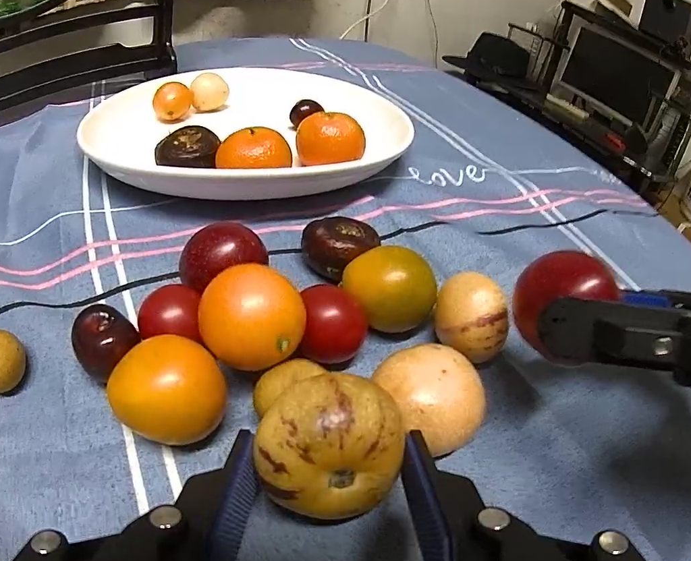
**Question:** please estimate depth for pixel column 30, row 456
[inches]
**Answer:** It's about 4.4in away.

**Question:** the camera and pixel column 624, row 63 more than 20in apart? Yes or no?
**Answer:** yes

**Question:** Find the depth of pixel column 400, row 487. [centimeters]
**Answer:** Close to 13.2cm.

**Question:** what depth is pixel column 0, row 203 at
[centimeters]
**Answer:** About 21.3cm.

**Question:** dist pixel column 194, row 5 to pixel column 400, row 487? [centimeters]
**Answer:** I'd say 115.7cm.

